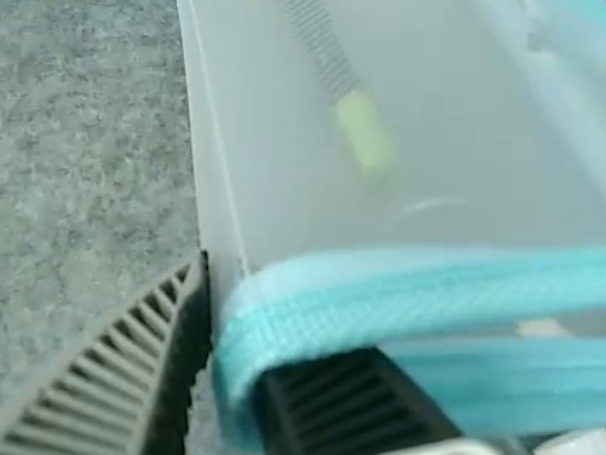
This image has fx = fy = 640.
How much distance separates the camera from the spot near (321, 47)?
21.7 centimetres.

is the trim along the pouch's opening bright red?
no, it's light blue

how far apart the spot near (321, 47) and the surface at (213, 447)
13.1 centimetres.

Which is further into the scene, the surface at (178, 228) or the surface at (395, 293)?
The surface at (178, 228).

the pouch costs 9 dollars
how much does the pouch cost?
9 dollars

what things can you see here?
a see-through pouch with light blue zip trim, a yellow-green thing with a ridged grey strip showing through it, dark ribbed gripper fingers and a grey speckled surface.

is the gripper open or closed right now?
it's partly open, with the edge of the pouch between its two fingers.

